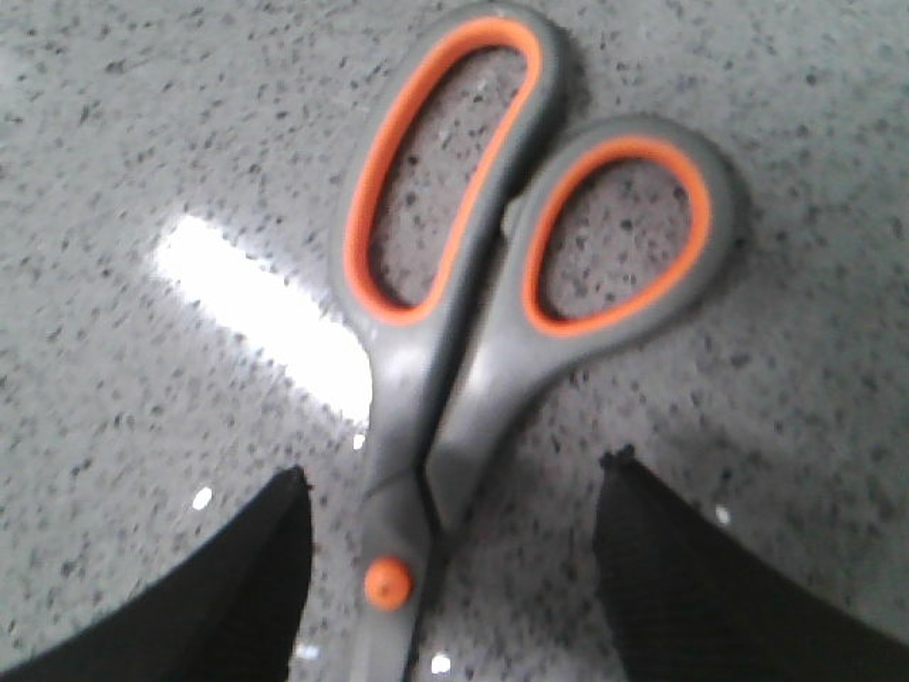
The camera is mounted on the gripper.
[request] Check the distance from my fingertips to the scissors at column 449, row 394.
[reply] ~1.3 inches.
